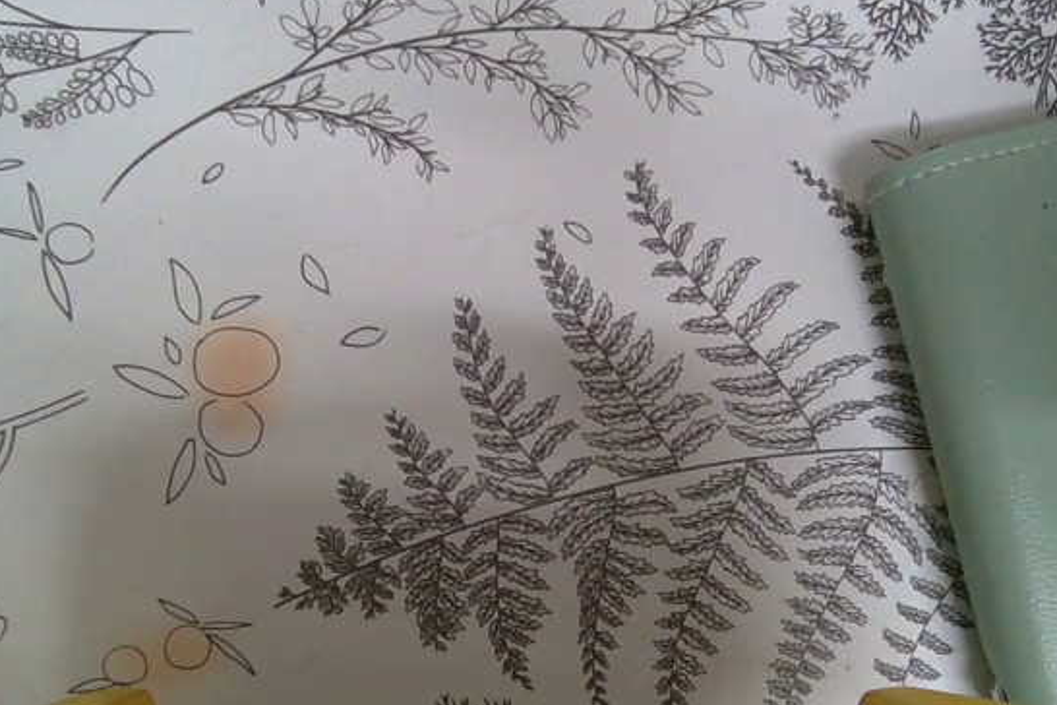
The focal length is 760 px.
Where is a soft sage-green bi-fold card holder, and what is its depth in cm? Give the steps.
Position in the image: (1003, 229)
Opposite edges: (1001, 134), (1001, 682)
Apparent size = 682 - 134 = 548 px
True size ~ 9.2 cm
Distance from the camera = focal length * true size / apparent size = 760 * 9.2 / 548 = 12.8 cm
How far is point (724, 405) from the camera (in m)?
0.125
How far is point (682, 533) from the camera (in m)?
0.123
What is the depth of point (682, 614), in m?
0.122
